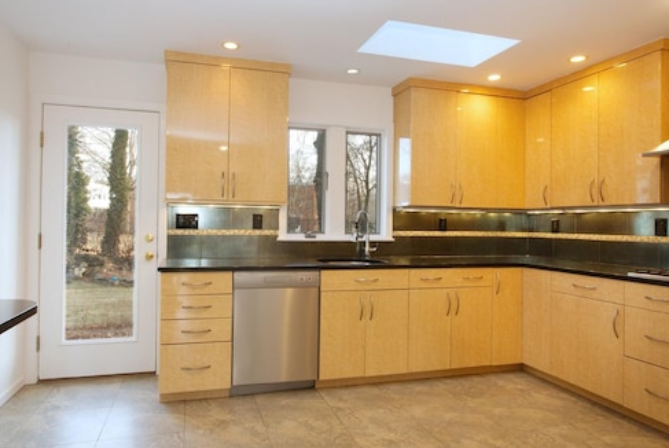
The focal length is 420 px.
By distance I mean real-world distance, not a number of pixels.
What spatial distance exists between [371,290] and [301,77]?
1924 millimetres

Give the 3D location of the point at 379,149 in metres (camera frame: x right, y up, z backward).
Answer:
(0.42, 0.71, -4.01)

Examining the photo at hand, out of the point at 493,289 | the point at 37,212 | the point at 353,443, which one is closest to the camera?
the point at 353,443

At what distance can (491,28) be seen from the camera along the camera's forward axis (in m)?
2.77

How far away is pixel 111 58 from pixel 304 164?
177 centimetres

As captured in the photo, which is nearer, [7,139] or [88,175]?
[7,139]

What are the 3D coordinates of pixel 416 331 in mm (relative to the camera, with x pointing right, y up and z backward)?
(634, -843, -3344)

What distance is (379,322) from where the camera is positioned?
10.6 ft

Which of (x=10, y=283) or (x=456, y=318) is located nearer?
(x=10, y=283)

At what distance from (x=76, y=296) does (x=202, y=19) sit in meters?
2.28

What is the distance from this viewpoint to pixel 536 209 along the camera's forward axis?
12.9 ft

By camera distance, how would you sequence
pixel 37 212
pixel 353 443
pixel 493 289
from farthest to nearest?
pixel 493 289
pixel 37 212
pixel 353 443

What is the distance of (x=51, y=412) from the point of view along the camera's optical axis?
8.39 ft

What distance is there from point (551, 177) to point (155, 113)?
11.1 feet

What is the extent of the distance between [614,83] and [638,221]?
1.08 meters

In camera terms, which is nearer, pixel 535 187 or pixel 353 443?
pixel 353 443

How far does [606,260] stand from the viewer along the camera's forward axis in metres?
3.68

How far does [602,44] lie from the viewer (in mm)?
3034

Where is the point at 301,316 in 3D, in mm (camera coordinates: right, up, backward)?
(-248, -677, -3059)

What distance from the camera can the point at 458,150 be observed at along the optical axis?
382 cm

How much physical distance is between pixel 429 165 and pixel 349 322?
154 cm

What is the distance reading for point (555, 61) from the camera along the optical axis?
3.33 m

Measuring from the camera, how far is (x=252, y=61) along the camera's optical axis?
3221 mm
